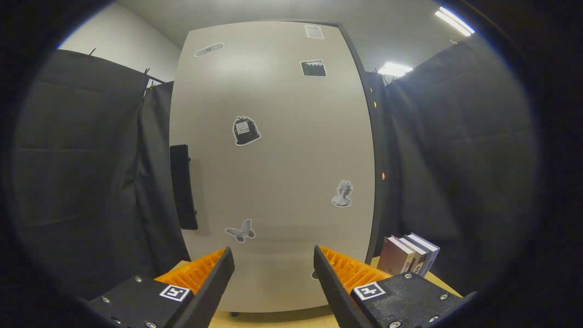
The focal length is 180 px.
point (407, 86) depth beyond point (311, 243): 561mm
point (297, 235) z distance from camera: 301mm
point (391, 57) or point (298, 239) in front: Point (298, 239)
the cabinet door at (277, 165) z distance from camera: 302mm
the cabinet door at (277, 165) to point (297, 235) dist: 149mm
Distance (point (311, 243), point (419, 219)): 886mm
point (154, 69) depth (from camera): 1113mm
